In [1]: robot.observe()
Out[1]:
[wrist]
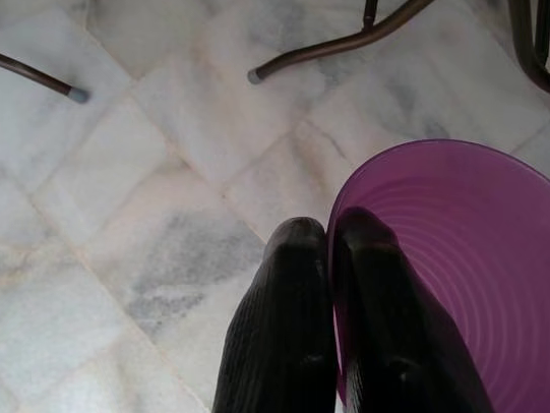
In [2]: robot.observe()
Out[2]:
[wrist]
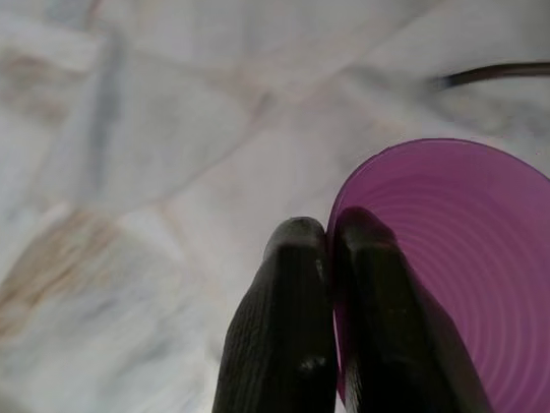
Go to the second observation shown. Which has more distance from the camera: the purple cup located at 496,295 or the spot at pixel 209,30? the spot at pixel 209,30
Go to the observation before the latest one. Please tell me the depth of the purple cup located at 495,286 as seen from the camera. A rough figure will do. approx. 12 cm
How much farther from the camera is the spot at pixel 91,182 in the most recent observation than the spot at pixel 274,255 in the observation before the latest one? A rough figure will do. 72 cm
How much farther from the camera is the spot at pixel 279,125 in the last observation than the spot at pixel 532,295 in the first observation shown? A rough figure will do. 65 cm
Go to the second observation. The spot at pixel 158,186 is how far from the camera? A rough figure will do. approx. 77 cm
